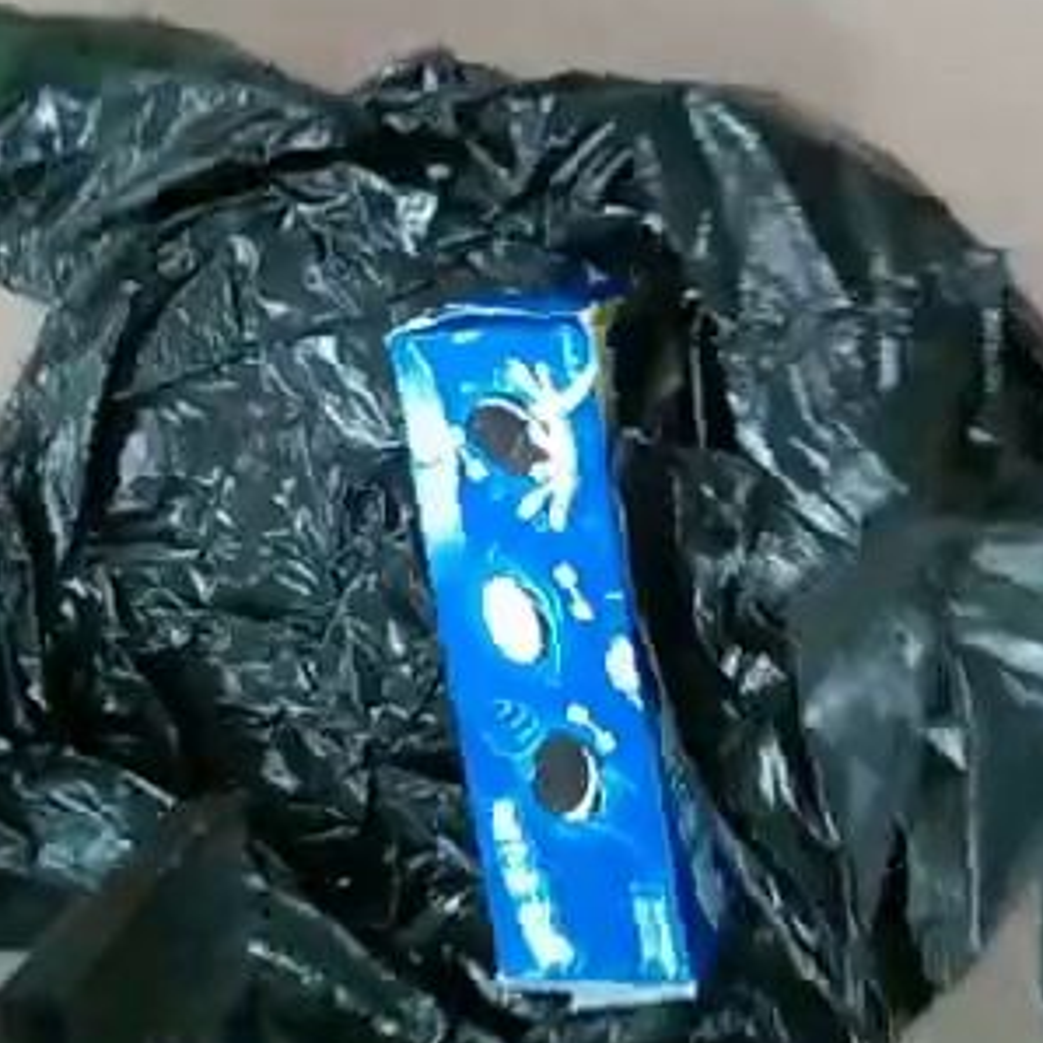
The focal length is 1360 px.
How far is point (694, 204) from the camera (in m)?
0.265
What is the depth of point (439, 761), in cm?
41.3
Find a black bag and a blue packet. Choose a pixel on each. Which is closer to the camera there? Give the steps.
Black bag: pixel (176, 607), depth ≈ 42.5 cm
Blue packet: pixel (603, 890), depth ≈ 34.0 cm
Compare the depths: 34.0 < 42.5
Closer to the camera: blue packet
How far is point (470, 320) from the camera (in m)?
0.322
